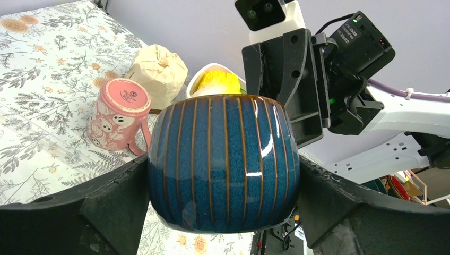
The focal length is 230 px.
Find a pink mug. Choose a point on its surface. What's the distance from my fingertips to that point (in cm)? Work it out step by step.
Where the fingertips would meet: at (222, 158), depth: about 14.9 cm
Pink mug: at (121, 109), depth: about 36.3 cm
Forward = object depth - fingertip depth = 36.3 - 14.9 = 21.4 cm
Right of the fingertips: about -16.5 cm
Down from the fingertips: about -5.2 cm
Distance = sqrt(forward^2 + right^2 + down^2) = sqrt(21.4^2 + (-16.5)^2 + (-5.2)^2) = 27.5 cm
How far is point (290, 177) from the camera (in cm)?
10.8
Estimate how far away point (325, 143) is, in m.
0.794
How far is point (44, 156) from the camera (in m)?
0.365
